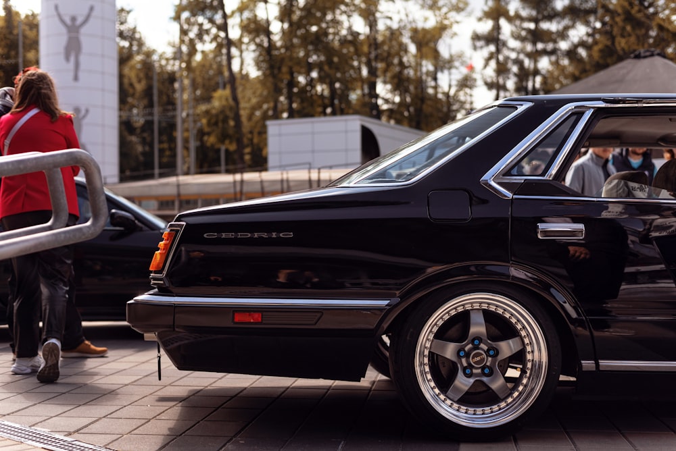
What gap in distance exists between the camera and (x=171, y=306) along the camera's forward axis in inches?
150

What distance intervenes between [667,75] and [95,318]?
9.16m

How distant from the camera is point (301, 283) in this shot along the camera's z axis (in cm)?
375

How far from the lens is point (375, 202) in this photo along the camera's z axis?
382cm

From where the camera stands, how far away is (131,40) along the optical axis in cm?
6344

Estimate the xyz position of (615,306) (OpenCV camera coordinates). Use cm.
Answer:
(128, 37, 376)

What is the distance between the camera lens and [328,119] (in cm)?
3184

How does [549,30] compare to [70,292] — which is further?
[549,30]

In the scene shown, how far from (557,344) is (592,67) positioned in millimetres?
38065

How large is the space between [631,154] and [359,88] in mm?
33833

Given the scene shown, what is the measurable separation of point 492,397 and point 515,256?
0.67 meters

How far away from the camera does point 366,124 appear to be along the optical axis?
32.3 m

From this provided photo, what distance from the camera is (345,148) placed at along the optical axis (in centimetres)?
3183

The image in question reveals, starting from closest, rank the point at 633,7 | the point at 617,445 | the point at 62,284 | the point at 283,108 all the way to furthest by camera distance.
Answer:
the point at 617,445
the point at 62,284
the point at 633,7
the point at 283,108

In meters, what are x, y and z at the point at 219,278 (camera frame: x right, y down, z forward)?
(-0.55, 0.25, 3.79)

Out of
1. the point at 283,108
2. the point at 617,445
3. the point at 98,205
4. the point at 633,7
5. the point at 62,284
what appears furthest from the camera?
the point at 283,108

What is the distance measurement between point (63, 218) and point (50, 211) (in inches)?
111

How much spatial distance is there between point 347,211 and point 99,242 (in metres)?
3.82

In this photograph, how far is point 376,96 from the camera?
42.7 meters

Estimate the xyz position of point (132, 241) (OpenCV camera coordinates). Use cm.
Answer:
(-177, 14, 705)

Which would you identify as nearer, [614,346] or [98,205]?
[98,205]

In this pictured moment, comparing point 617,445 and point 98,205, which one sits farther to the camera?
point 617,445

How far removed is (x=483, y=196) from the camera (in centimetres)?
381
